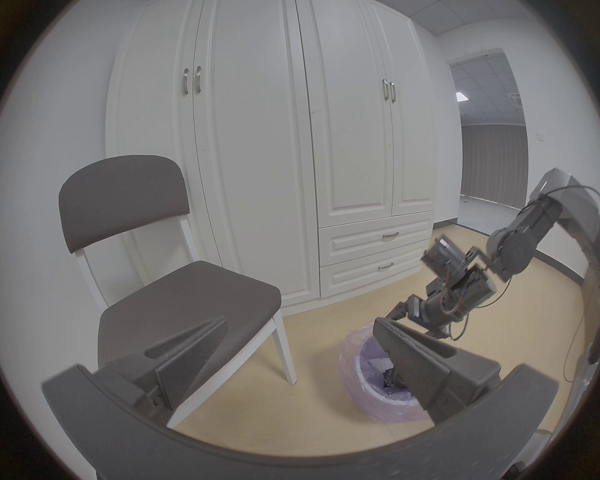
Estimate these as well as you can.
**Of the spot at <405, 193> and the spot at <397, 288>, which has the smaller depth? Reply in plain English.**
the spot at <405, 193>

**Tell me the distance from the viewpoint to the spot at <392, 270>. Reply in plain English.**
0.872 m from the camera.

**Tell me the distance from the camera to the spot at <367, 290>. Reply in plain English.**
0.879 m.

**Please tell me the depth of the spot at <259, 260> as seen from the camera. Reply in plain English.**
Around 0.631 m.

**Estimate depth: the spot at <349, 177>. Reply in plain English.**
0.610 m.

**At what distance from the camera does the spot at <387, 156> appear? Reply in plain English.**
The spot at <387, 156> sits about 0.618 m away.

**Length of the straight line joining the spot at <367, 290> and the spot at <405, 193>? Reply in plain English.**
Looks like 0.568 m.

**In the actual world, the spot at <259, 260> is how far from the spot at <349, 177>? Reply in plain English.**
Roughly 0.492 m in a straight line.

